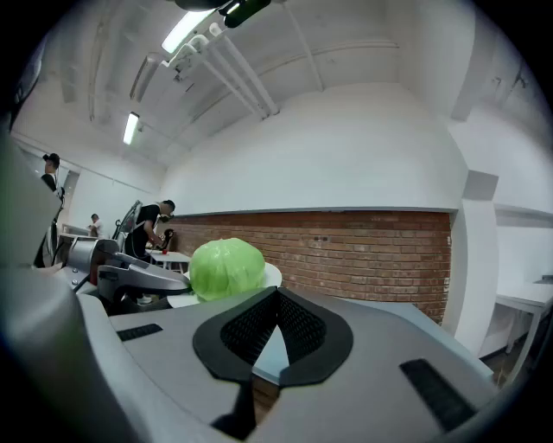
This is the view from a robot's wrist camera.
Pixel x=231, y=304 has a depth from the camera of seven centimetres.
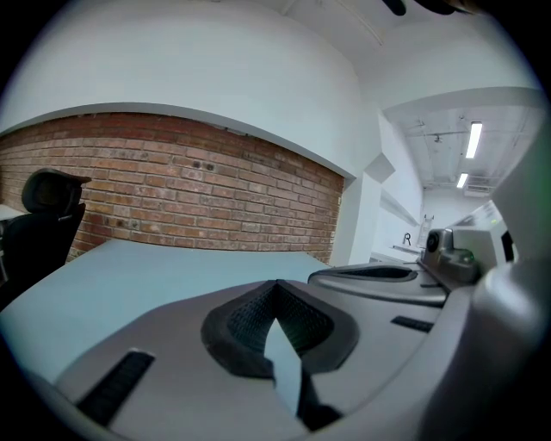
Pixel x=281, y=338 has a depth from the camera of twenty-three centimetres.
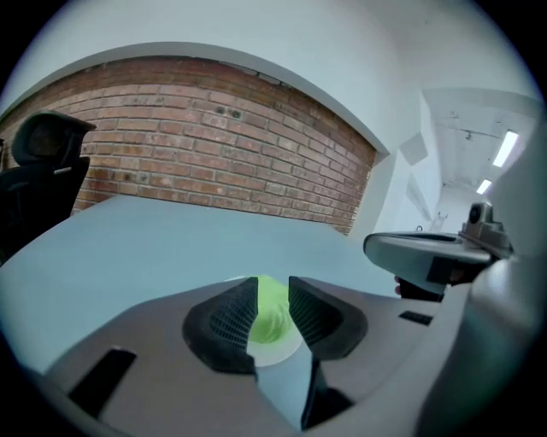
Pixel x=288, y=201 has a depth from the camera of seventy centimetres.
